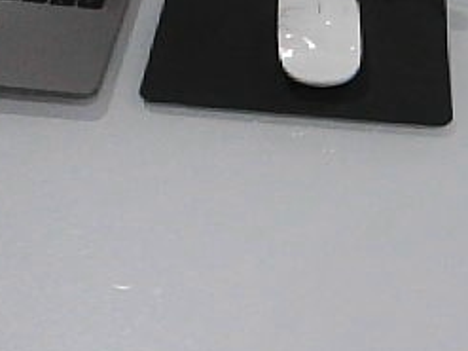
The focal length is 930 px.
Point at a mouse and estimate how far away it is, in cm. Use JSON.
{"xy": [317, 18], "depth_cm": 65.3}
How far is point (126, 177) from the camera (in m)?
0.57
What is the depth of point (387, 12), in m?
0.70
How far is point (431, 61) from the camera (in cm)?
66.8
